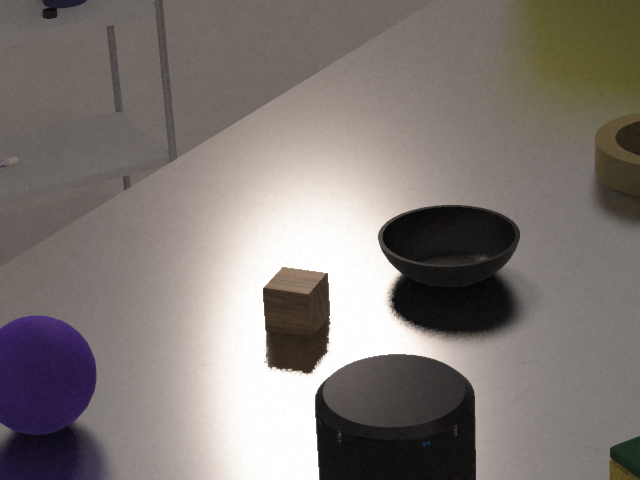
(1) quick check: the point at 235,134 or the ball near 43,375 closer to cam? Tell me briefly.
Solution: That's the ball near 43,375.
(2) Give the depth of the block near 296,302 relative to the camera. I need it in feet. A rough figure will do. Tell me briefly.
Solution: The camera is 4 ft from the block near 296,302.
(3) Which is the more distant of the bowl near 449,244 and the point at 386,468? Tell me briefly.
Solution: The bowl near 449,244 is the farther one.
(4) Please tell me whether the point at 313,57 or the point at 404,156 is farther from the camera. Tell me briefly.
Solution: The farther one is the point at 313,57.
